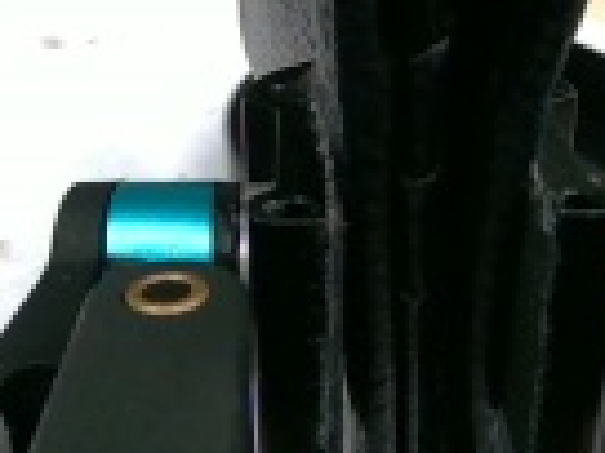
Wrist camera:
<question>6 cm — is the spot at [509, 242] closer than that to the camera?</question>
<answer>no</answer>
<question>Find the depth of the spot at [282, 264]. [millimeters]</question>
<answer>About 83 mm from the camera.</answer>
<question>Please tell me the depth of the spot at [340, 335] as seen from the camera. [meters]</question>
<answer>It's roughly 0.086 m from the lens.</answer>
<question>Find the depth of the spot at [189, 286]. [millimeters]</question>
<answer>The camera is 76 mm from the spot at [189, 286].</answer>
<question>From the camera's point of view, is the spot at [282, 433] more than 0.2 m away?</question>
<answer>no</answer>
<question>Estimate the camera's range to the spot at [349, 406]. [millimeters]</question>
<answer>I'd say 93 mm.</answer>
